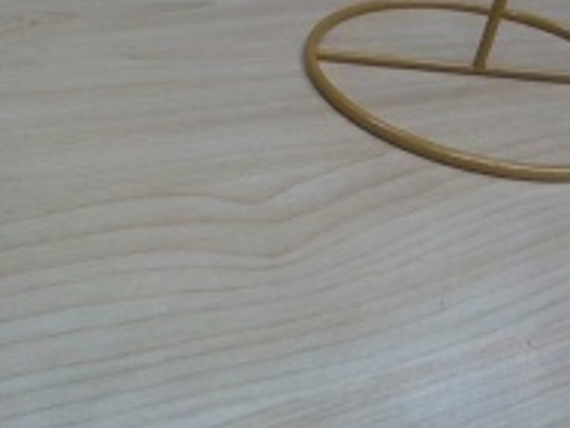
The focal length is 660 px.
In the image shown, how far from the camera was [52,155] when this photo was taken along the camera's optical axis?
228 mm

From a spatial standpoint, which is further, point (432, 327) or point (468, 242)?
point (468, 242)

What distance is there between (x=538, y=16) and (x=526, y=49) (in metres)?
0.038

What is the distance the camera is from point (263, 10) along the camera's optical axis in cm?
34.1

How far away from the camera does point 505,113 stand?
0.281 m

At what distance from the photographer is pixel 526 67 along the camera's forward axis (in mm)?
310

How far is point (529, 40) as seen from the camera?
340mm

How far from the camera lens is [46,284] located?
0.183 m

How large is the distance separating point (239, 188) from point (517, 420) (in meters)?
0.109

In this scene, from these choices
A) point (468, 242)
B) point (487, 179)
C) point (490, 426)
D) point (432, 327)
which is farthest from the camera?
point (487, 179)

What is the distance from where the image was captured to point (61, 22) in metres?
0.309

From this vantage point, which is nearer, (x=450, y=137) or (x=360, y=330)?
(x=360, y=330)

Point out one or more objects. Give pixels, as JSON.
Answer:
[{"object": "yellow wire hat stand", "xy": [490, 82]}]

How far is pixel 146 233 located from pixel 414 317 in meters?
0.084

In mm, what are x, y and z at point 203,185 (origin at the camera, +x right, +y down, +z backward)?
(-28, -10, -224)

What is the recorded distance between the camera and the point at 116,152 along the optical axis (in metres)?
0.233

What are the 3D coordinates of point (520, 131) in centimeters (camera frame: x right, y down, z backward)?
(9.4, -3.4, -27.0)

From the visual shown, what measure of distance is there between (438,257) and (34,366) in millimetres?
122
